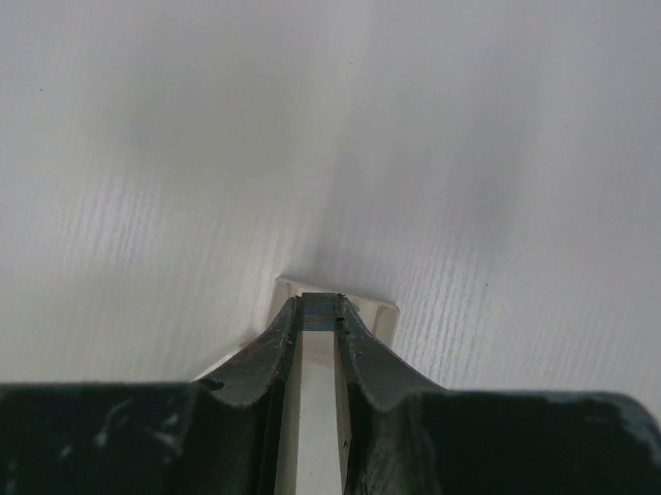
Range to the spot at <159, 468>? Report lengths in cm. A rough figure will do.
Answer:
3 cm
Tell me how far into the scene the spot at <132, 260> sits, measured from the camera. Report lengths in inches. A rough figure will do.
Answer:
7 in
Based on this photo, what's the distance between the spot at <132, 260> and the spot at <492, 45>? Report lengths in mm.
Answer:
178 mm
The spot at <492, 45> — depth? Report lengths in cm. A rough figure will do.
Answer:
17 cm
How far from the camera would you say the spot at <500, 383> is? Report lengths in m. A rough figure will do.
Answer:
0.17 m
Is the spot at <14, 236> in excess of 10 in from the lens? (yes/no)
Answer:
no
